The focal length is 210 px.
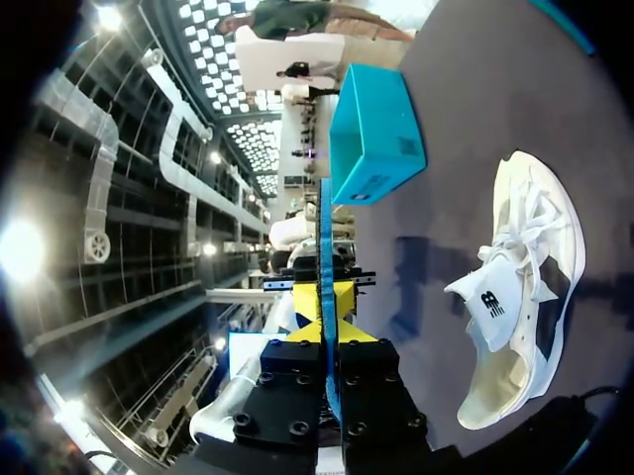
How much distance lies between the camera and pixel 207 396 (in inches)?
163.86

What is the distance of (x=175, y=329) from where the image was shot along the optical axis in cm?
399.0

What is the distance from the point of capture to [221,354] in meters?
5.550

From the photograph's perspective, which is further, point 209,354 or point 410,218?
point 209,354

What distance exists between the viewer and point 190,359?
4282mm

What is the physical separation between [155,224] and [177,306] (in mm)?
2167

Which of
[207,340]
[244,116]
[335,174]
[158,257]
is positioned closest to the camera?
[335,174]

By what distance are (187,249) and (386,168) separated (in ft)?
20.377

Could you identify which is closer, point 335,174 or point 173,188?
point 335,174

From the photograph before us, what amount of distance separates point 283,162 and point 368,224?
22.862 feet

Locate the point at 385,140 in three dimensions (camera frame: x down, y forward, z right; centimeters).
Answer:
(-20.2, 36.2, 10.8)

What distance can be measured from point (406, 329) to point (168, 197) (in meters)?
5.785

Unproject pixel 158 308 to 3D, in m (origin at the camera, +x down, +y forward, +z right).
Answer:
(1.575, 3.571, -4.181)

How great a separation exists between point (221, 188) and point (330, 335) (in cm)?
793.5

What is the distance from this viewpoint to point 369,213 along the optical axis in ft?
2.488

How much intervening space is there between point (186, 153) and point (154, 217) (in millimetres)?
2155

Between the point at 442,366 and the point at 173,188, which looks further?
the point at 173,188

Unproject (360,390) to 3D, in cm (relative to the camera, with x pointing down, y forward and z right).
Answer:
(5.4, 6.2, 1.1)

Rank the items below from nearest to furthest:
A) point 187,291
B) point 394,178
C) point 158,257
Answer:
point 394,178, point 158,257, point 187,291

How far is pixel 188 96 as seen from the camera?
3678mm

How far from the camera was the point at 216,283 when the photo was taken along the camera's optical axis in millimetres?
6385

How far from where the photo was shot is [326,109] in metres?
5.014

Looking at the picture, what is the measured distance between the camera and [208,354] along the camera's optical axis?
4.999m
